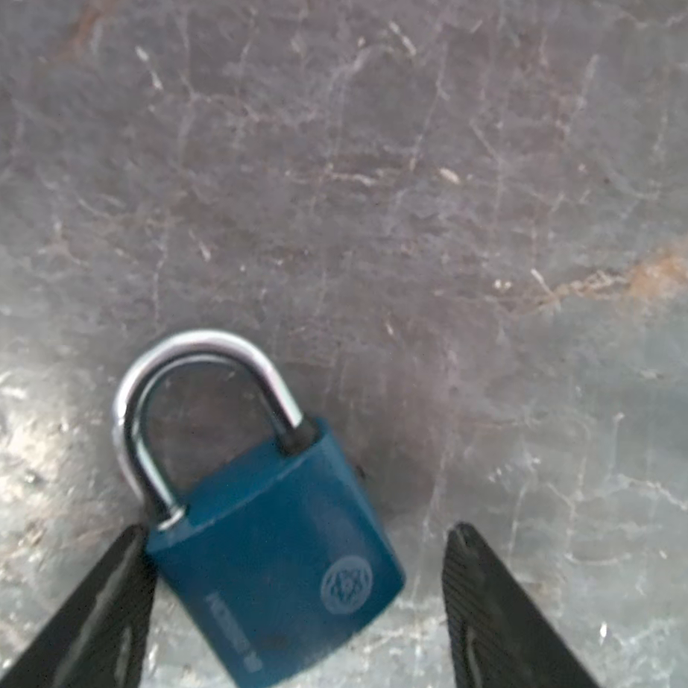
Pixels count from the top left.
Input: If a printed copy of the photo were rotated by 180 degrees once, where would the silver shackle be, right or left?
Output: Right
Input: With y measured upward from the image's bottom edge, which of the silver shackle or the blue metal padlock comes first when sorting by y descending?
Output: The silver shackle
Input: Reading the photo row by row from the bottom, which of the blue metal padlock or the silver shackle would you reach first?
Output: The blue metal padlock
